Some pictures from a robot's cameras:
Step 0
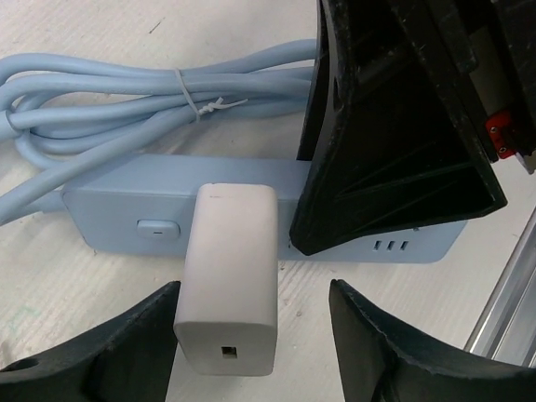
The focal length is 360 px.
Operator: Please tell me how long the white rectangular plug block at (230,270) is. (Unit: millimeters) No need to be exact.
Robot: I'd guess 77 mm.
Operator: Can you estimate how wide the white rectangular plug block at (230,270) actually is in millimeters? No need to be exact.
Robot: My estimate is 32 mm.
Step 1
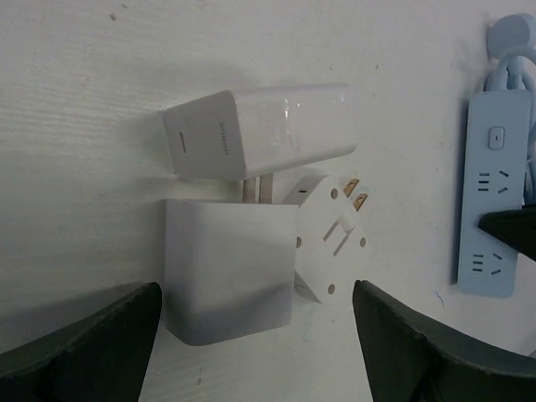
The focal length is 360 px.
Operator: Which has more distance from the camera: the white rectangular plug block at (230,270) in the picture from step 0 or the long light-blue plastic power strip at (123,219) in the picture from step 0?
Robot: The long light-blue plastic power strip is further away.
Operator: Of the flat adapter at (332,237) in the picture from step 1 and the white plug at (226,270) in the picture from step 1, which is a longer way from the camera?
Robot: The flat adapter is further.
